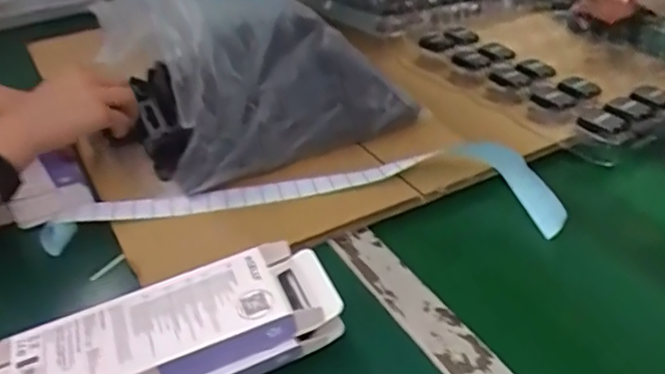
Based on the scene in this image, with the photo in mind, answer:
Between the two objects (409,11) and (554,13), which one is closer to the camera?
(409,11)

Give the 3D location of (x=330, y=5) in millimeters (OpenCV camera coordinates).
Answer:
(-3, -261, 899)

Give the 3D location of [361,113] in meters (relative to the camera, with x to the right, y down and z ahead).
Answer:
(0.029, -0.075, 0.631)

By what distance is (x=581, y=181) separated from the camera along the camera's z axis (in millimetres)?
658

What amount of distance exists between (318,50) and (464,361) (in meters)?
0.362

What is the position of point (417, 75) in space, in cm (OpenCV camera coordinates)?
(11.2, -14.6, 82.2)

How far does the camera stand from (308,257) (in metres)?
0.458

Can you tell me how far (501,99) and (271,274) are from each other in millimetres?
391

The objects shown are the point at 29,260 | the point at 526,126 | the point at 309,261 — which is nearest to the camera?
the point at 309,261

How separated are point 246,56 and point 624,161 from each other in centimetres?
40.3

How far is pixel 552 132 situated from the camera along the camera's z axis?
68.6 cm

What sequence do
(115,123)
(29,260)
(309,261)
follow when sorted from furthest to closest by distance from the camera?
(115,123) → (29,260) → (309,261)

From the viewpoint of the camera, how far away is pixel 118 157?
663 millimetres

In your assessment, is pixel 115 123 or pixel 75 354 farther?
pixel 115 123

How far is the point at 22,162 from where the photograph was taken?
0.662m

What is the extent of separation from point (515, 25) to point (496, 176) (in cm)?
37.2

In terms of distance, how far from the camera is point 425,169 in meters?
0.589

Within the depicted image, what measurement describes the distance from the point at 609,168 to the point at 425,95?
26.3 cm

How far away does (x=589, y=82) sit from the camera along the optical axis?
722 mm

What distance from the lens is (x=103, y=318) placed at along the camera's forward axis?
404mm

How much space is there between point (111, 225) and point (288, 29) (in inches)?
10.38

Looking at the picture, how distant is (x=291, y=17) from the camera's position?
67.1 centimetres

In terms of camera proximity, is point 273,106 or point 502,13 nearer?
point 273,106
